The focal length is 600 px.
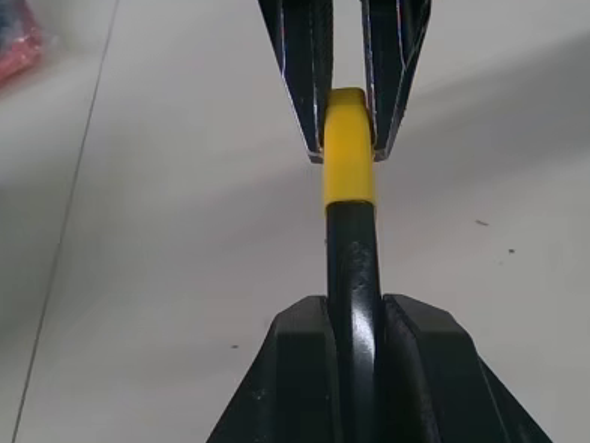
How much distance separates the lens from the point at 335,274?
103mm

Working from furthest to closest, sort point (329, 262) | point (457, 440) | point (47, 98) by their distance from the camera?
point (47, 98) > point (329, 262) > point (457, 440)

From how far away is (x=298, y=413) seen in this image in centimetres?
6.4

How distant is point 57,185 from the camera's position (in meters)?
0.374

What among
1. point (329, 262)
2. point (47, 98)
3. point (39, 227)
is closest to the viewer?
point (329, 262)

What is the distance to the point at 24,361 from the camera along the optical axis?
283 millimetres

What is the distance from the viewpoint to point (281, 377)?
0.069 meters

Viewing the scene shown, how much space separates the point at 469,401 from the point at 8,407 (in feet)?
0.855

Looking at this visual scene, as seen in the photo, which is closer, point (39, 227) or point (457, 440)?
point (457, 440)

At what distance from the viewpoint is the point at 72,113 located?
429 mm

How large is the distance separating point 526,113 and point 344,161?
197 millimetres

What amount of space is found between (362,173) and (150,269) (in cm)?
20.4

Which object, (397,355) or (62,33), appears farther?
(62,33)

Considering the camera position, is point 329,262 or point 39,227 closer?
point 329,262

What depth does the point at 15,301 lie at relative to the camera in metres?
0.315

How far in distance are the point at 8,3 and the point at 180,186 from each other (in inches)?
11.84

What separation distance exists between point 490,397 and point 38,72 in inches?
19.79

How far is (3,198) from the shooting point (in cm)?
38.4

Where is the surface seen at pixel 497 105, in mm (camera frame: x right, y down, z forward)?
(98, -56, 290)

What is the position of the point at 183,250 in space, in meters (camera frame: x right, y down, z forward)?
(-0.055, 0.015, 0.297)

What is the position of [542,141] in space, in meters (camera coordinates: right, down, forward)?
(0.110, -0.035, 0.266)

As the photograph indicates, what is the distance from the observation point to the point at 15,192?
38.4 centimetres

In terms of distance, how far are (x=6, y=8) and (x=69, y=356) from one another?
1.165ft
